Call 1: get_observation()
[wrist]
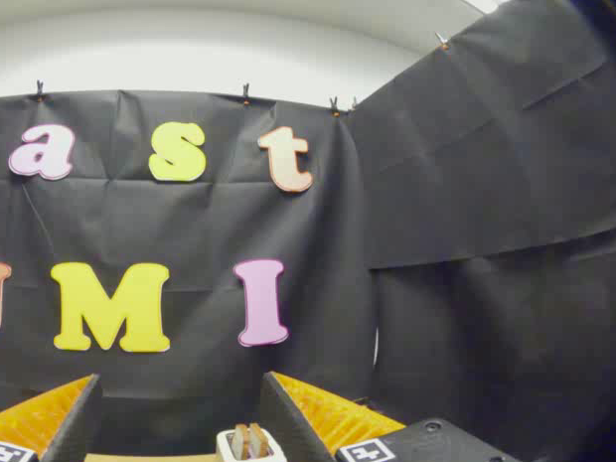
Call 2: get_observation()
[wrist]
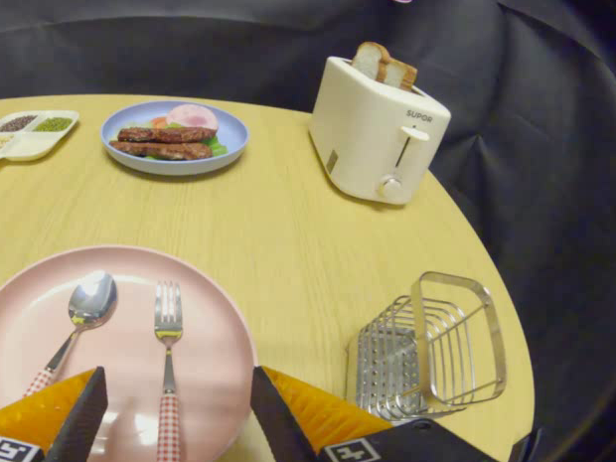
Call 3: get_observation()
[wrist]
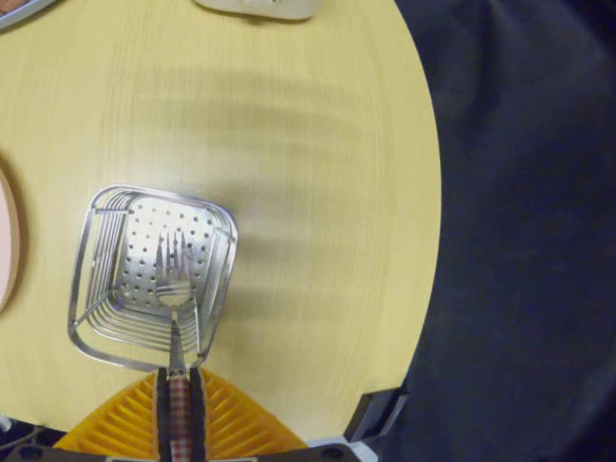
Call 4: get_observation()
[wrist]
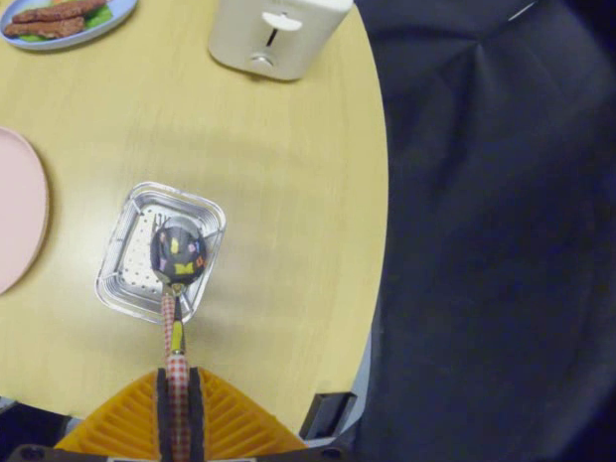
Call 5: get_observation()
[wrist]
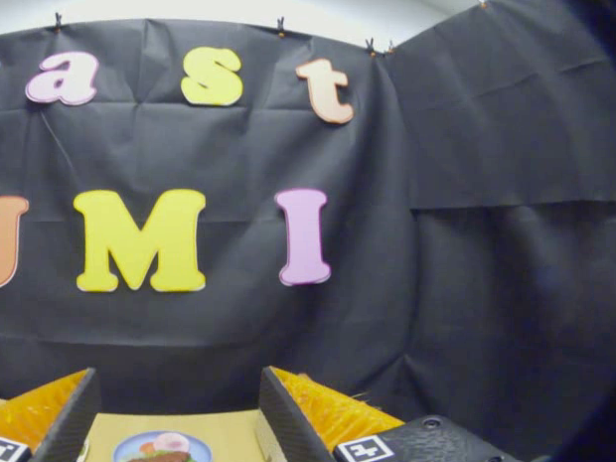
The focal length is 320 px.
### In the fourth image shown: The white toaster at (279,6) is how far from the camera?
220 mm

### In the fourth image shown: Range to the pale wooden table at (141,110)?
292 mm

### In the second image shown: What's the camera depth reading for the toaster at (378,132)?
348 mm

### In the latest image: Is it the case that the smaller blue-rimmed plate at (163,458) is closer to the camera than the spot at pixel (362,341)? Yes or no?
Yes

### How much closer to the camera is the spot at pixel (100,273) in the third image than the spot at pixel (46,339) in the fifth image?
353 mm

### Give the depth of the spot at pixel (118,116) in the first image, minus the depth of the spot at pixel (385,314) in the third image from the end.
608 mm

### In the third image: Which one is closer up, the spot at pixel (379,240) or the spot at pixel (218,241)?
The spot at pixel (218,241)

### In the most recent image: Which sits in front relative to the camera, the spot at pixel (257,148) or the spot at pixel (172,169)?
The spot at pixel (172,169)

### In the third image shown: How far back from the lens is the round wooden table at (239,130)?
248 mm

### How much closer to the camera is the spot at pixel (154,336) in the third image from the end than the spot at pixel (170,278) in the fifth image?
516 mm

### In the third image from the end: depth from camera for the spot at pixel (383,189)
300 mm

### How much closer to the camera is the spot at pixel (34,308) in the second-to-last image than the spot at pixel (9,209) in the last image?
330 mm

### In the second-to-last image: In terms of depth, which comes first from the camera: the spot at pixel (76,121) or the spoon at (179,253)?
The spoon at (179,253)

